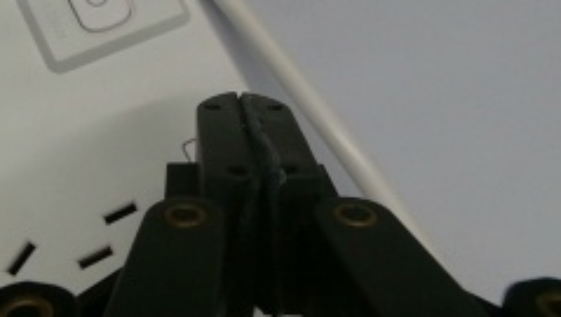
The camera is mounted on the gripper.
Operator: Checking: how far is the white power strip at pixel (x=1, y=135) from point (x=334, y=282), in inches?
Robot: I get 3.3 in.
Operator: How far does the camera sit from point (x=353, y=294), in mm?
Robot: Point (x=353, y=294) sits about 65 mm away.
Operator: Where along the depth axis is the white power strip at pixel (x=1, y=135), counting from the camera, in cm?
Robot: I'd estimate 10.9 cm.
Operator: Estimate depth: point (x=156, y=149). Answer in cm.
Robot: Approximately 11.8 cm.
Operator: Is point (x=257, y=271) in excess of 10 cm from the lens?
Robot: No.
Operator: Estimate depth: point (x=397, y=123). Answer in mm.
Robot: It's about 167 mm away.
